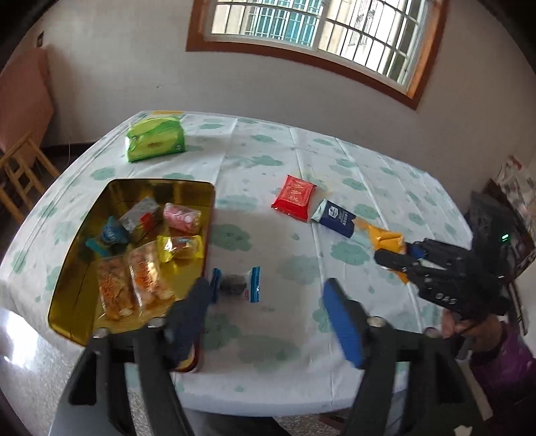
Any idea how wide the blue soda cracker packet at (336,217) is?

It's about 7.3 cm across.

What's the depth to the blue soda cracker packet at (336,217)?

The camera is 33.2 cm from the blue soda cracker packet at (336,217).

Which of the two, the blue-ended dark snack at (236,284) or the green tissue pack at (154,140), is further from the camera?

That's the green tissue pack.

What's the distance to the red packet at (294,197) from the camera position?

I'd estimate 35.2 cm.

